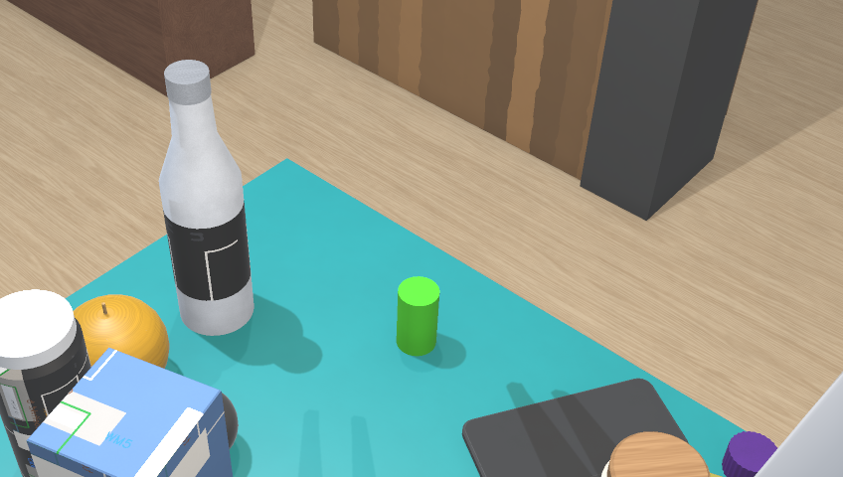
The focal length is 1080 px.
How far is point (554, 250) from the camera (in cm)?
203.6
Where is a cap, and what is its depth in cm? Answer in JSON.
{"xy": [747, 454], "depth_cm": 76.8}
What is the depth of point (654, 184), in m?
2.043
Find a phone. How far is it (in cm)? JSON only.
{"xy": [566, 431], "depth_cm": 79.4}
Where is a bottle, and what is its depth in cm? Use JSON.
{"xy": [204, 210], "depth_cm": 77.3}
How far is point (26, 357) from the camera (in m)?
0.650
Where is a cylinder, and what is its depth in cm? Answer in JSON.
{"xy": [418, 315], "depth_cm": 82.3}
